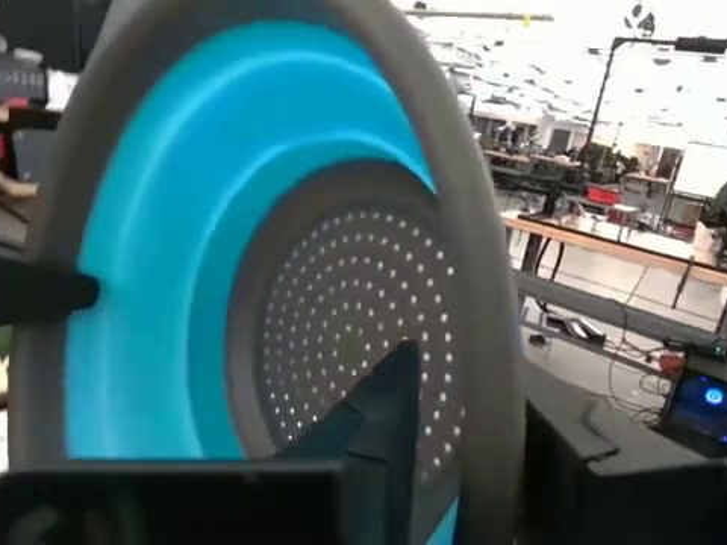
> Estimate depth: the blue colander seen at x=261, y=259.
approximately 19.0 cm
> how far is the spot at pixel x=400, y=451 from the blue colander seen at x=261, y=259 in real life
approximately 13.3 cm
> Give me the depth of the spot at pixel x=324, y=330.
approximately 16.6 cm
